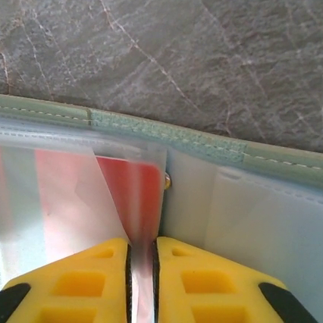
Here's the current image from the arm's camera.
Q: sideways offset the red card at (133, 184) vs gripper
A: Estimate: 3 mm left.
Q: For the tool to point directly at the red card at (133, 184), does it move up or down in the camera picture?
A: Up.
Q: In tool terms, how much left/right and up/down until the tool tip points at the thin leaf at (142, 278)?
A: Adjust 1 mm left and 7 mm down.
